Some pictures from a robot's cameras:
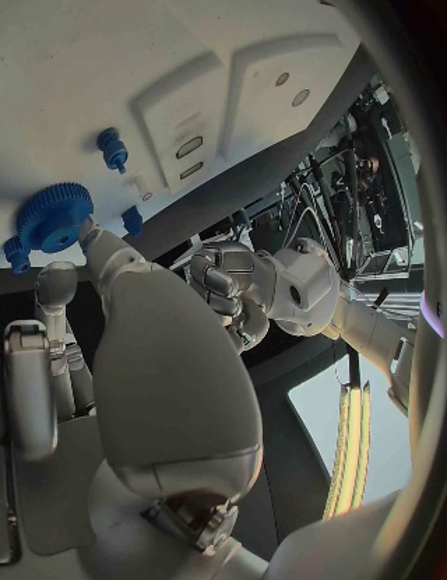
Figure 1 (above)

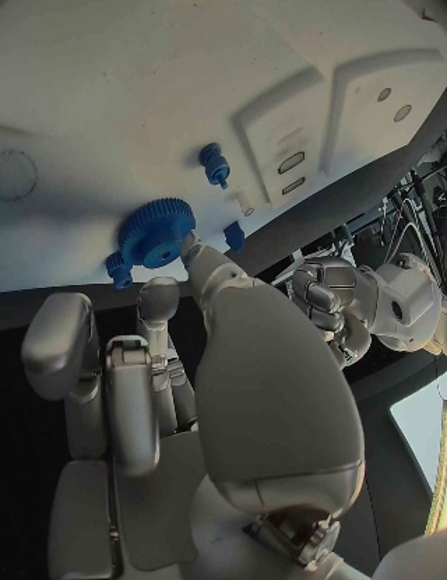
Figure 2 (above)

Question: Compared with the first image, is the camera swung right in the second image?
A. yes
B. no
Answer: B. no

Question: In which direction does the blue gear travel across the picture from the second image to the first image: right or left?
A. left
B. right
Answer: A. left

